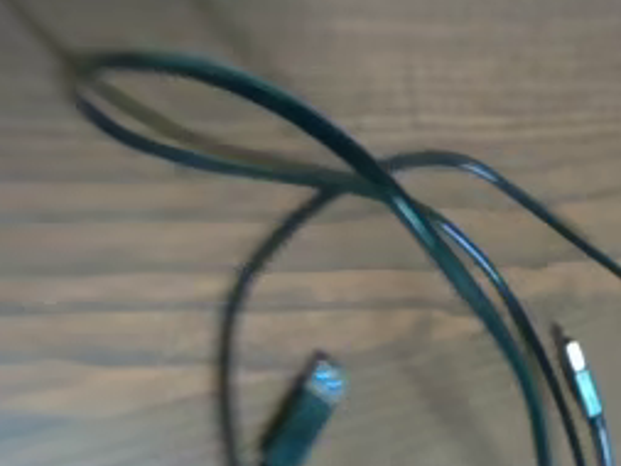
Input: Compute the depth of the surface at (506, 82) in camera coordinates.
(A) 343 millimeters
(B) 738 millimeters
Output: A
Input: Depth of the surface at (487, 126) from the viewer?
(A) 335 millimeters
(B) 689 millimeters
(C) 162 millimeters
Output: A
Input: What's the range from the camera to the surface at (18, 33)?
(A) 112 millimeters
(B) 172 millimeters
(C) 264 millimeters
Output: C
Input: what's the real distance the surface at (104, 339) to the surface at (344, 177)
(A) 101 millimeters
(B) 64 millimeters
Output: A
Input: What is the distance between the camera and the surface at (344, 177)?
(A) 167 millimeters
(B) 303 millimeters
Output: B
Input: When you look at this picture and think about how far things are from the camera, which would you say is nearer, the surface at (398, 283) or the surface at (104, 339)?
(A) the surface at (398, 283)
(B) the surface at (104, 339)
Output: B
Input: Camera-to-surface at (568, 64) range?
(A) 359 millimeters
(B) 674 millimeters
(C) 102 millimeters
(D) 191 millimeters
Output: A
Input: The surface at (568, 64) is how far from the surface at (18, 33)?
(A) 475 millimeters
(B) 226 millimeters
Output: B
